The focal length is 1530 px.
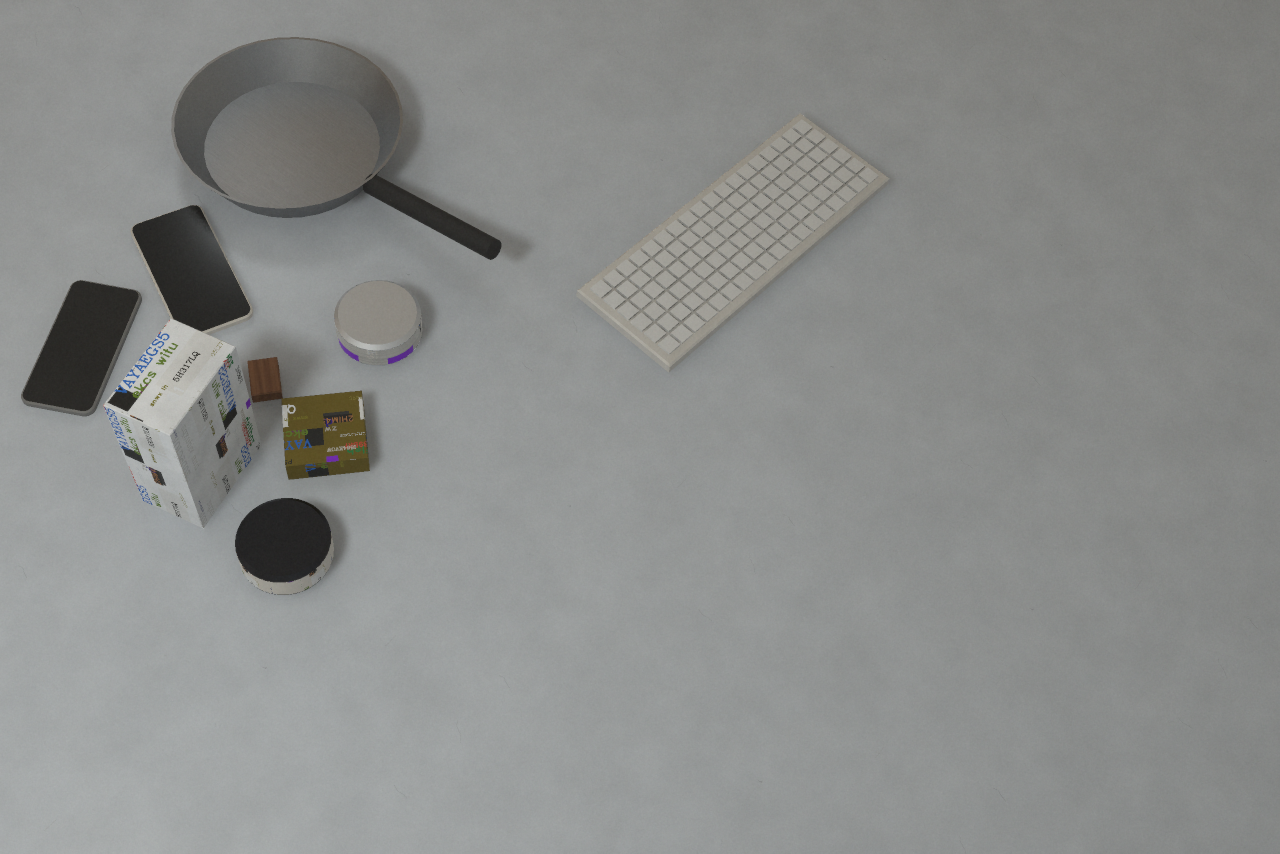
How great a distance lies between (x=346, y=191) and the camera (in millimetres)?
1570

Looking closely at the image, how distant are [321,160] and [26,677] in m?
0.62

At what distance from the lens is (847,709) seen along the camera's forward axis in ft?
4.49

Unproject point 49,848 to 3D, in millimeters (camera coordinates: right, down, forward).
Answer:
(-483, 345, 1251)

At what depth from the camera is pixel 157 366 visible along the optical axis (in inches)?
51.17

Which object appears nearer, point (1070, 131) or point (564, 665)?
point (564, 665)

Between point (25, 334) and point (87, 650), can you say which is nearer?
point (87, 650)

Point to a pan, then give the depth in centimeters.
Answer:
[300, 133], 165.8 centimeters

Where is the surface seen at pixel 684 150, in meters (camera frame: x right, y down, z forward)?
(0.049, -0.306, 1.694)

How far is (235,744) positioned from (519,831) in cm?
25.5

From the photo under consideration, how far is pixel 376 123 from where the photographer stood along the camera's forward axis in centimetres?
167.2

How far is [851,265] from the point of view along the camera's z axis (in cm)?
162.9

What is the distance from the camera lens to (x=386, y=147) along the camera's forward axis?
5.364 ft

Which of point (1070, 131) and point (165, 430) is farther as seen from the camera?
point (1070, 131)

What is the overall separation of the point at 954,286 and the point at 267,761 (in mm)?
846

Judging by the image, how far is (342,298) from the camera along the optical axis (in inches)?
59.58

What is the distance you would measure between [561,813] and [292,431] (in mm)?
439

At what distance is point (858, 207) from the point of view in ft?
5.45

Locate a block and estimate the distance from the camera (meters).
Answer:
[265,379], 1.482 meters
